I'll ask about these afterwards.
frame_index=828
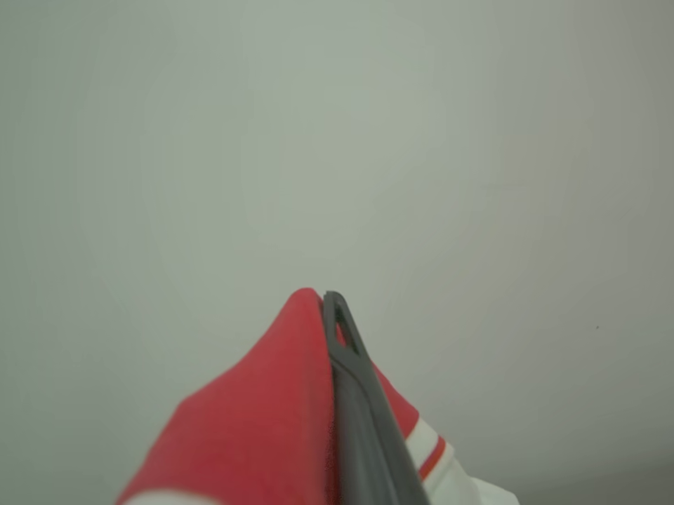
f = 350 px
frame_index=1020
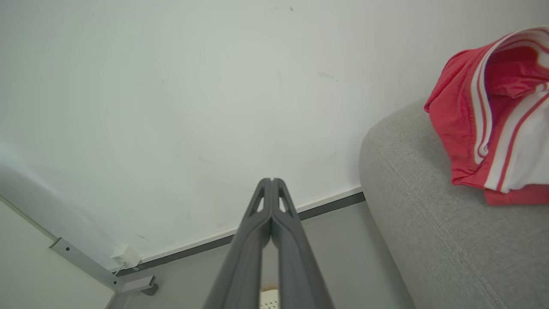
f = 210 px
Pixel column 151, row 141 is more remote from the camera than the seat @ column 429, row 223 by 15 inches.
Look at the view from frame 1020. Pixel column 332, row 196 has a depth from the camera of 28 inches.
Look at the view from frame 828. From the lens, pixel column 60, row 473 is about 23 inches away.
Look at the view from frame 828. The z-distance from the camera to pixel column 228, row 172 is 25 inches.
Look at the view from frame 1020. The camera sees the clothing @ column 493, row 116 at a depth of 8 inches.
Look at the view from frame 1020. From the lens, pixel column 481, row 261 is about 7 inches away.
